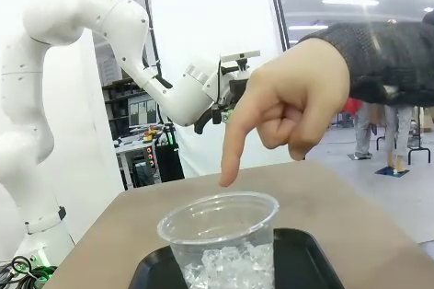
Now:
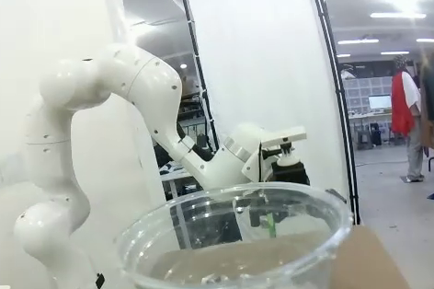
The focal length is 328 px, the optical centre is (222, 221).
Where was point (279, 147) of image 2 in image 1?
[236, 64]
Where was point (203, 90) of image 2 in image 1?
[157, 61]
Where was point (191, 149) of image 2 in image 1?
[154, 77]
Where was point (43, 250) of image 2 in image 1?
[10, 174]
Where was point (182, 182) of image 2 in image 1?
[131, 156]
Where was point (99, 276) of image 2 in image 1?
[61, 208]
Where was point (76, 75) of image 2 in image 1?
[57, 8]
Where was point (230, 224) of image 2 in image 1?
moved
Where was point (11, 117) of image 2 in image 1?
out of view
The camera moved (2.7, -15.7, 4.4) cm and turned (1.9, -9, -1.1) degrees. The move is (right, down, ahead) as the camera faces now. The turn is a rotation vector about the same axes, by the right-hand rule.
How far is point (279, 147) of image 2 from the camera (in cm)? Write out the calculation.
Match in image 1: (236, 64)
Lens distortion: too large to triangulate
Depth by eye: about 53.4 cm
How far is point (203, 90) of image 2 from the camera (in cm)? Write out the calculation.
Match in image 1: (157, 61)
Lens distortion: too large to triangulate
Depth by eye: about 207.2 cm
